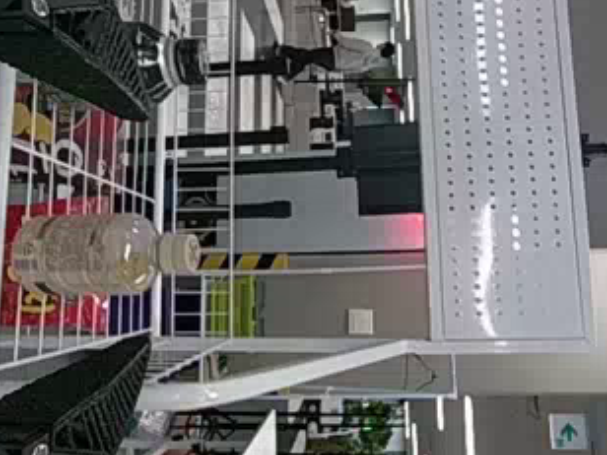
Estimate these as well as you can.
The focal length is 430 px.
Tell me how far into the scene the point at (564, 229) sits, measured from the camera.
A. 88.7 centimetres
B. 158.3 centimetres
C. 27.9 centimetres
D. 49.7 centimetres
D. 49.7 centimetres
What's the depth of the point at (270, 262) in this frame?
A. 221.6 centimetres
B. 140.9 centimetres
A. 221.6 centimetres
What distance separates the point at (103, 286) from the camera?
A. 58.6 centimetres
B. 31.3 centimetres
C. 109.5 centimetres
B. 31.3 centimetres
How far is the point at (267, 225) from me, looking through this camera?
A. 227.6 centimetres
B. 49.9 centimetres
C. 106.6 centimetres
D. 485.9 centimetres
A. 227.6 centimetres
Tell me the distance from the camera to the point at (202, 69).
A. 70.6 centimetres
B. 138.7 centimetres
C. 36.0 centimetres
D. 272.3 centimetres
C. 36.0 centimetres
Of the point at (566, 430) and the point at (566, 132), which sits deeper in the scene?
A. the point at (566, 430)
B. the point at (566, 132)
A. the point at (566, 430)
If I drew a straight line from the point at (267, 225) to the point at (566, 430), how long would it be?
A. 239.9 centimetres
B. 742.7 centimetres
C. 349.6 centimetres
D. 509.6 centimetres
A. 239.9 centimetres
